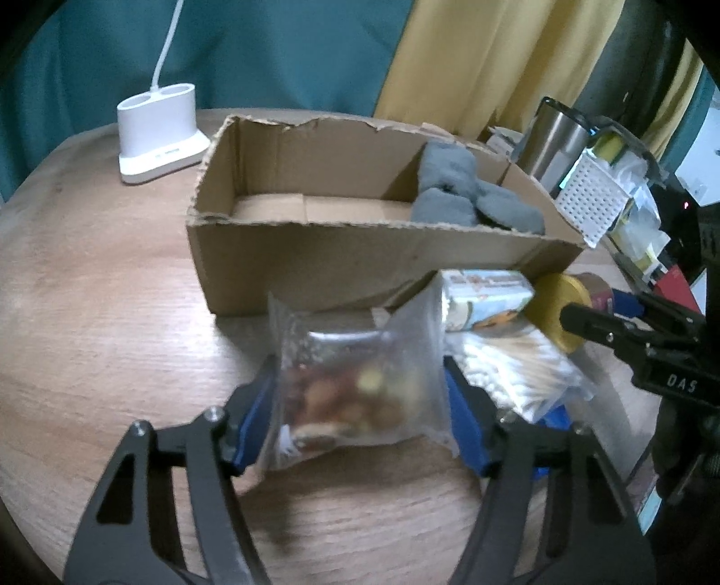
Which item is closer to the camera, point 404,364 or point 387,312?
point 404,364

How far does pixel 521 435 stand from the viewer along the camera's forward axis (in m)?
0.062

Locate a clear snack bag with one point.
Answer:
[356,387]

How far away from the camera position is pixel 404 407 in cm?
10.7

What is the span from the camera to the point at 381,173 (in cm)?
21.0

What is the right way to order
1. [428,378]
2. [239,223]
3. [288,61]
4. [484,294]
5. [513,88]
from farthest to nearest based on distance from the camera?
[513,88]
[288,61]
[484,294]
[428,378]
[239,223]

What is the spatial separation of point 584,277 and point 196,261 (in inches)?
9.56

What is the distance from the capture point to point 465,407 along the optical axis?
0.080 m

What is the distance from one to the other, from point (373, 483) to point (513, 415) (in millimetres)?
71

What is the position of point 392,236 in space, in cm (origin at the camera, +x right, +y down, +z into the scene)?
(1.3, -2.2, 10.6)

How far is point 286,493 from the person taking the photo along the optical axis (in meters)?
0.092

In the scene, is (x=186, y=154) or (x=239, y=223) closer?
(x=239, y=223)

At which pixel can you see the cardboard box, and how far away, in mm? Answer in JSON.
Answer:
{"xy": [360, 266], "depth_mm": 120}

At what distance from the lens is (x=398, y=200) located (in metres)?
0.234

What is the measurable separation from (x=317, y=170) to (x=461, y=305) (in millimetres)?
146

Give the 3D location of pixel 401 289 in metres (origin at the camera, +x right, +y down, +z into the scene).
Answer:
(0.022, -0.001, 0.146)

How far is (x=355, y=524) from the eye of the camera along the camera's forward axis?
0.089m

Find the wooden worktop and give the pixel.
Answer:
(99,315)

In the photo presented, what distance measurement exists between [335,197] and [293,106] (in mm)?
283

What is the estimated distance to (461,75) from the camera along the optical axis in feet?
1.113
